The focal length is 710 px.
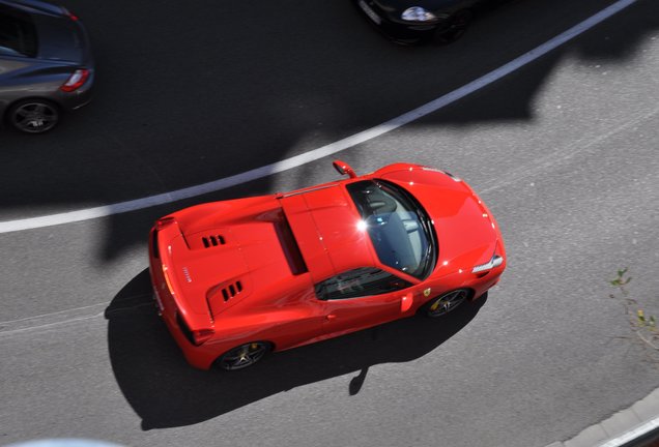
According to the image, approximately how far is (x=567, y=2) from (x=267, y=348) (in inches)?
286

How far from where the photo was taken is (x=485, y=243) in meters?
7.58

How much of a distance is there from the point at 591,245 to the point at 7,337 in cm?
657

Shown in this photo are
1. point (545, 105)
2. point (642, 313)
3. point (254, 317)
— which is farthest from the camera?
point (545, 105)

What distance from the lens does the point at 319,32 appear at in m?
10.1

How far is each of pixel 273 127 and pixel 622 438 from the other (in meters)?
5.38

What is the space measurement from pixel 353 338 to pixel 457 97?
385 centimetres

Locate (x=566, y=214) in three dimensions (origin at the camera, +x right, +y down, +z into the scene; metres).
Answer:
(2.87, -0.11, 8.63)

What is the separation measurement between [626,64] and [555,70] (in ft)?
3.40

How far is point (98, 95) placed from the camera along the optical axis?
9.22m

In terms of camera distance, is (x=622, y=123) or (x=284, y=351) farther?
(x=622, y=123)

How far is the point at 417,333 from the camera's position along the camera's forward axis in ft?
25.3

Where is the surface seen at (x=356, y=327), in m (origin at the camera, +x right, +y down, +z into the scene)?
(0.28, 1.07, 7.29)

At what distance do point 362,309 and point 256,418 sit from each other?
1.50 metres

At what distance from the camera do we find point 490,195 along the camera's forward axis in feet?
28.6

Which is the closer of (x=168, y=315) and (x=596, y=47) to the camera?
(x=168, y=315)

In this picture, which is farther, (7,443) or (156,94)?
(156,94)

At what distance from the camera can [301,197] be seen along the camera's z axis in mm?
7336

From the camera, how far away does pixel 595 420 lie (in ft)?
24.3

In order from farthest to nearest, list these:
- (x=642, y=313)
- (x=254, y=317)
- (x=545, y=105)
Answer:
(x=545, y=105) > (x=642, y=313) > (x=254, y=317)

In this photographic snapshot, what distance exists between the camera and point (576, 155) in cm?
913

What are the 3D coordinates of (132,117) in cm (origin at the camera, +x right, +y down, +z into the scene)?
(-251, -135, 905)

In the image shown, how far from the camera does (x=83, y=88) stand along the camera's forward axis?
28.0ft
